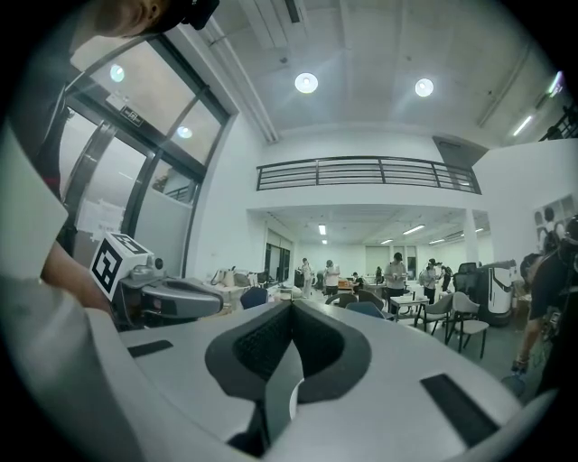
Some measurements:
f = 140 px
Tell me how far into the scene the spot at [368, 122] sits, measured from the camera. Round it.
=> 331 centimeters
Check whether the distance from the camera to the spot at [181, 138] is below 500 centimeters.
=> yep
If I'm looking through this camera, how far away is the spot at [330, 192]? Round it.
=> 302 centimeters
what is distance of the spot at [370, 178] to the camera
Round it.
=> 311 centimeters
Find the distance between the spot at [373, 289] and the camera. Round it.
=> 484 centimeters
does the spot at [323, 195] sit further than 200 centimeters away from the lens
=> yep
